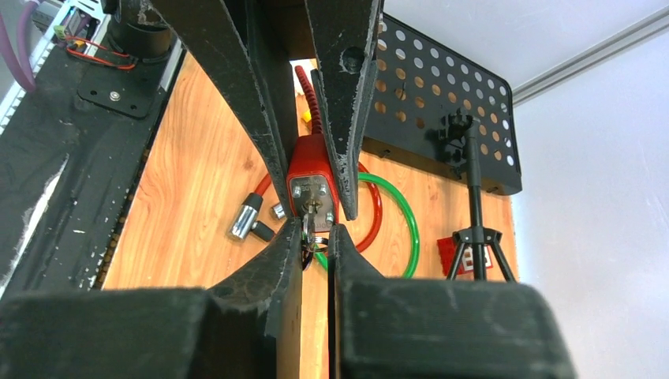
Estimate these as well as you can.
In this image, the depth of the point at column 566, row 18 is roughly 64.4 cm.
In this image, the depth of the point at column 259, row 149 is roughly 13.0 cm.
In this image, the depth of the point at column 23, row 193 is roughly 31.6 cm.
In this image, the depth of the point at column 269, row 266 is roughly 9.2 cm.
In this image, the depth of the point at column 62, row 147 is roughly 34.4 cm.
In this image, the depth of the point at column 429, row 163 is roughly 60.2 cm.
